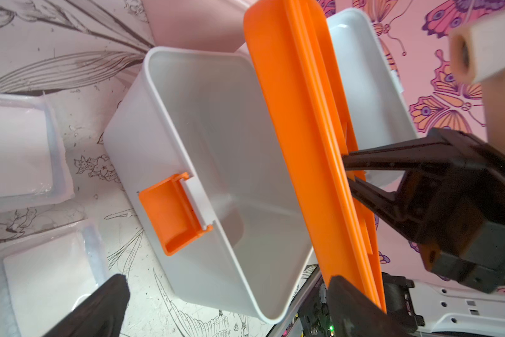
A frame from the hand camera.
The left-right offset of the case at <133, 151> with respect to the end effector is 86 millimeters to the left.
The gripper's remaining advance to be level with the case is 112 millimeters.
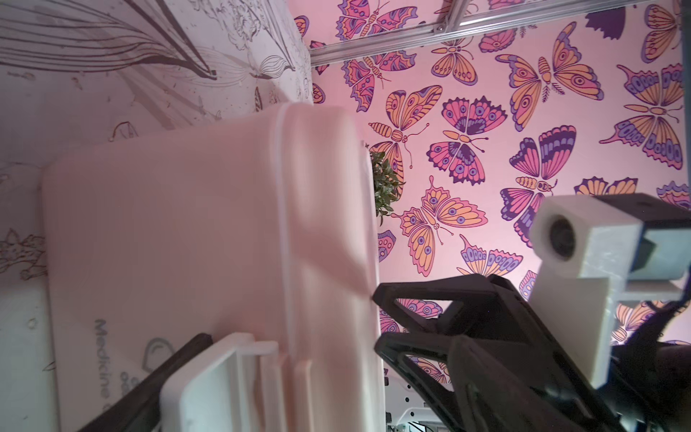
The left-right offset of the white catch at <220, 377> with respect to the end effector is 33 millimeters to the left.
